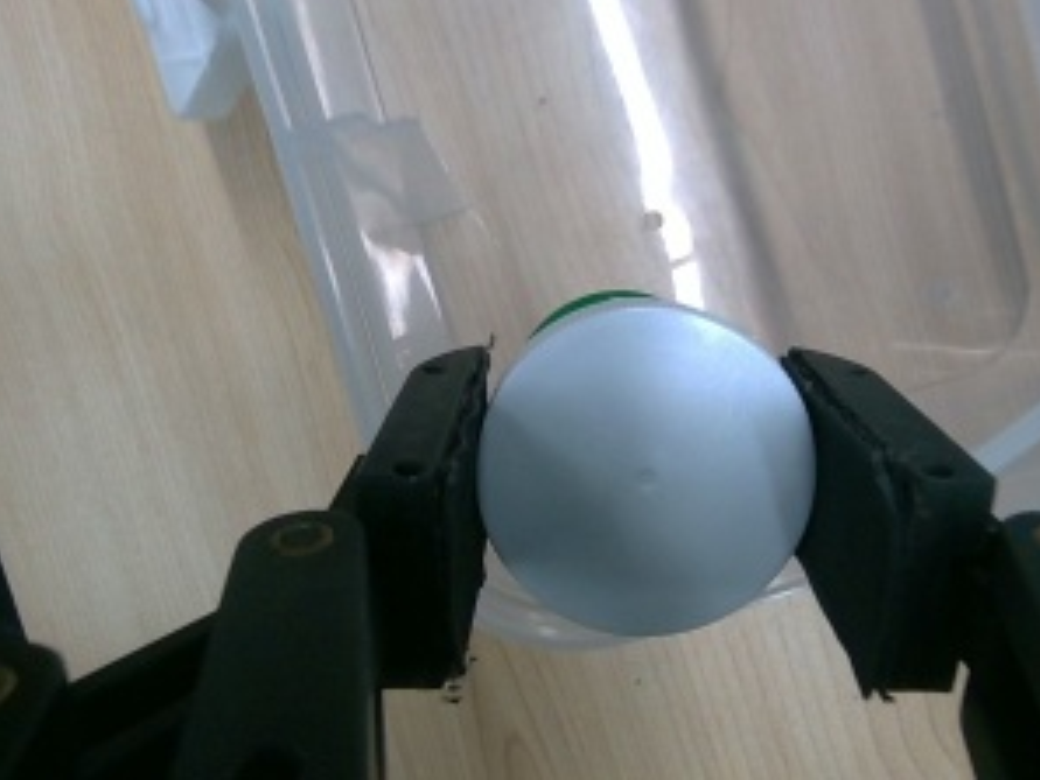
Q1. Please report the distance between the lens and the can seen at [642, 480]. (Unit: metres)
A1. 0.084

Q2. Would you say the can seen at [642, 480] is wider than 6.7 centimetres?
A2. nope

